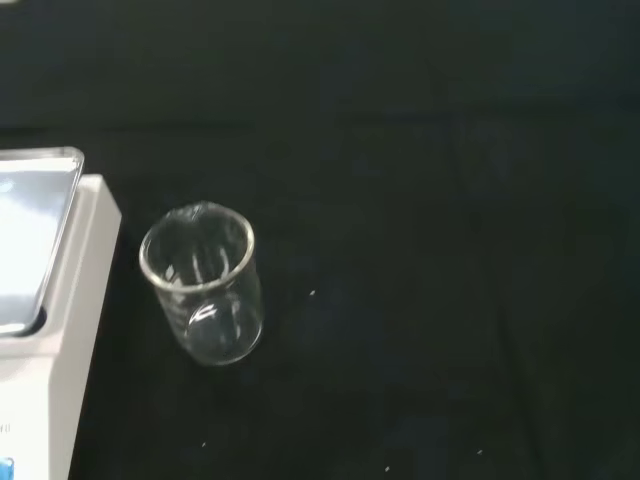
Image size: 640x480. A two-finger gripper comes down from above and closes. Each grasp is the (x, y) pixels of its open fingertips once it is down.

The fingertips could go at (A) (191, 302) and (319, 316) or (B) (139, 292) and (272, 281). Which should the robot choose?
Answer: B

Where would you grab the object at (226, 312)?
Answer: [[134, 291], [272, 251]]

